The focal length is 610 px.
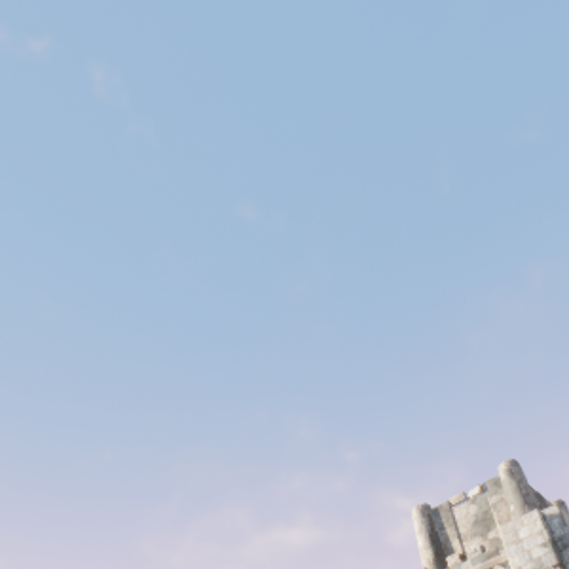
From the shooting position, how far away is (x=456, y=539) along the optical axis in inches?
988

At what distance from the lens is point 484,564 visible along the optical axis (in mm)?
18345

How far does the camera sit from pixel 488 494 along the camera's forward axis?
2536 centimetres

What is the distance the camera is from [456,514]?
25.9m

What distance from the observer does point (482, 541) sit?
24.2 meters

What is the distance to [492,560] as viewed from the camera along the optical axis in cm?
1824

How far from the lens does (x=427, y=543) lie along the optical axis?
2544cm
